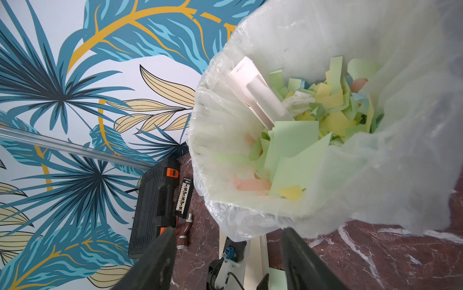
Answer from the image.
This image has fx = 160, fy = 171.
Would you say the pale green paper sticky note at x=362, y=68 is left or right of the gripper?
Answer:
right
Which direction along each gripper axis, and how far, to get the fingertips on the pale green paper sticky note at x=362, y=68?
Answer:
right 0.117 m / up 0.078 m / forward 0.093 m
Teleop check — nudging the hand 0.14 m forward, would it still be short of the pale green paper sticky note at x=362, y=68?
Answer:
no
